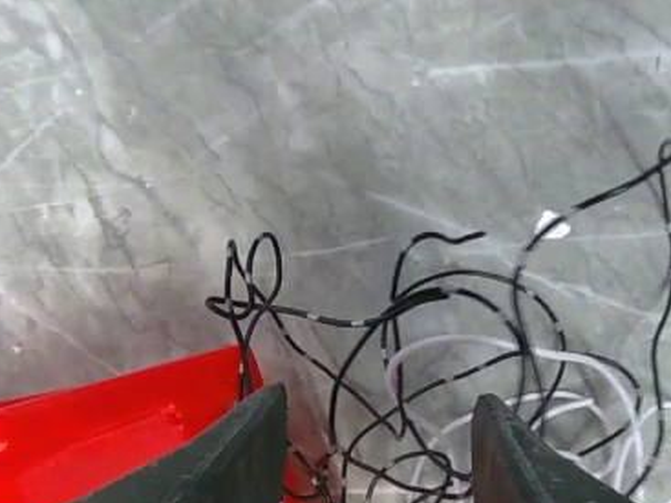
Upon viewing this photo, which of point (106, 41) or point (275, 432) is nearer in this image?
point (275, 432)

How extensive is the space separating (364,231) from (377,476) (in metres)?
0.076

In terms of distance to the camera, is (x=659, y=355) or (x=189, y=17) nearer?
(x=659, y=355)

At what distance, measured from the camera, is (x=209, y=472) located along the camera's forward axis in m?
0.098

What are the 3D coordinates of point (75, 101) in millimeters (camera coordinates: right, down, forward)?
(-84, -48, 249)

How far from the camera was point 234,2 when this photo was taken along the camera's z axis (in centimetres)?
23.5

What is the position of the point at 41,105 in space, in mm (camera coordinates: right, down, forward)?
(-96, -47, 252)

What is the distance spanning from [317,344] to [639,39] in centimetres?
13.0

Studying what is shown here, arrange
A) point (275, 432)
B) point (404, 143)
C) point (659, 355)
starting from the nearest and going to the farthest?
1. point (275, 432)
2. point (659, 355)
3. point (404, 143)

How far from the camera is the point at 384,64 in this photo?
0.728ft

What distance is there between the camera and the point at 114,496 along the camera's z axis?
0.297ft

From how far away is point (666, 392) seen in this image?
0.195 meters

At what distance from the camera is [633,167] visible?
0.660ft

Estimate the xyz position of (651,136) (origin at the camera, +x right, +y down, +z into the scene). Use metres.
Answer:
(0.090, -0.033, 0.200)

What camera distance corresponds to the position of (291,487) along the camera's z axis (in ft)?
0.732

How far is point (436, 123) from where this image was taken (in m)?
0.217

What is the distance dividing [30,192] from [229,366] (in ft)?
0.345

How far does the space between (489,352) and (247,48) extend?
120mm

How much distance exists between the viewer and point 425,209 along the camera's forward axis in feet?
0.710

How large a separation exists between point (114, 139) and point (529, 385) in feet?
0.504

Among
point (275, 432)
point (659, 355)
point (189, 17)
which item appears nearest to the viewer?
point (275, 432)

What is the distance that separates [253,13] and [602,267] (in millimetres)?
132

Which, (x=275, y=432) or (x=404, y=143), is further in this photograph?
(x=404, y=143)
